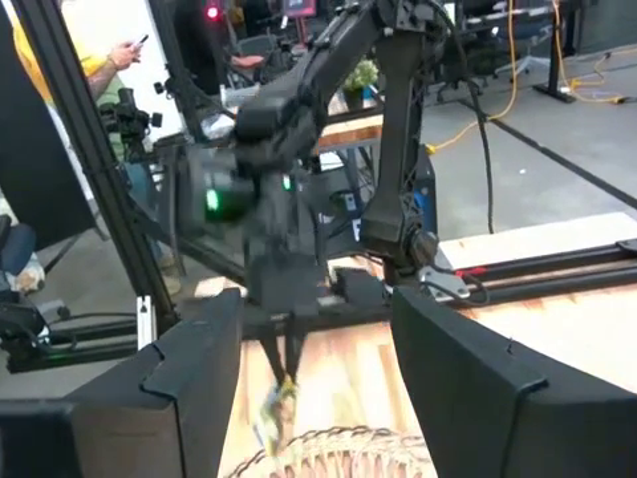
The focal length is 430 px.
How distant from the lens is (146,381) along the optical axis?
6.0 cm

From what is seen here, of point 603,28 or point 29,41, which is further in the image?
point 603,28

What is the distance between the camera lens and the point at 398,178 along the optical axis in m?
0.560

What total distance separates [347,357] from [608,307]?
347 mm

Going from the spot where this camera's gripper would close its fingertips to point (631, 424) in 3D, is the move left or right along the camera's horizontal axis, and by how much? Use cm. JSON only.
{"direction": "right", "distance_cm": 2.9}

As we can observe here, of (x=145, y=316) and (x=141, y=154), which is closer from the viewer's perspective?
(x=145, y=316)

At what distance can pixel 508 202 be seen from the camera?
262.3 centimetres

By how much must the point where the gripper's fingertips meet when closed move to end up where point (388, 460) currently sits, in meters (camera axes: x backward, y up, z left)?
(-0.341, -0.209, -0.069)

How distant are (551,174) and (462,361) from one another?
10.293ft

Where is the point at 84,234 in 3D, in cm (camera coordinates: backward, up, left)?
(-335.2, 3.7, 189.3)

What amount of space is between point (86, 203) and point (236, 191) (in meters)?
3.343

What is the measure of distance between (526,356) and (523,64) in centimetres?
542.0

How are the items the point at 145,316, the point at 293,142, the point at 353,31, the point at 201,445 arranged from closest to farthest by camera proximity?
the point at 201,445, the point at 293,142, the point at 353,31, the point at 145,316

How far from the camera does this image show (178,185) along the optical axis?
353mm

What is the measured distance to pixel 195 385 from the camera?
2.57 inches

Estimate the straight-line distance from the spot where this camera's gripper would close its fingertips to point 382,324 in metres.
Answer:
0.544

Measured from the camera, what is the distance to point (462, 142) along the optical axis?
142.31 inches

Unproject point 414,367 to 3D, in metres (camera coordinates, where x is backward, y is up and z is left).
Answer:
(-0.094, -0.027, -0.020)

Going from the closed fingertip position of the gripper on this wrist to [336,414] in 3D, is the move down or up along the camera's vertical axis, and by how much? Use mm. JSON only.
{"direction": "down", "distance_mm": 188}

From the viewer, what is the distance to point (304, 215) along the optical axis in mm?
398

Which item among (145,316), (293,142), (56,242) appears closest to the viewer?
(293,142)

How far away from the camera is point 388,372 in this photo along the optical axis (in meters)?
0.557

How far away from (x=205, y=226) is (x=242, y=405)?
11.70 inches

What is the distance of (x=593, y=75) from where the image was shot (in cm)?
452.2

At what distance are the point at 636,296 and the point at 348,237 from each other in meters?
1.614

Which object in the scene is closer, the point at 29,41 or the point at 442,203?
the point at 29,41

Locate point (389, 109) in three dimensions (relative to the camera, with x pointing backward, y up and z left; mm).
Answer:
(-543, 160, -87)
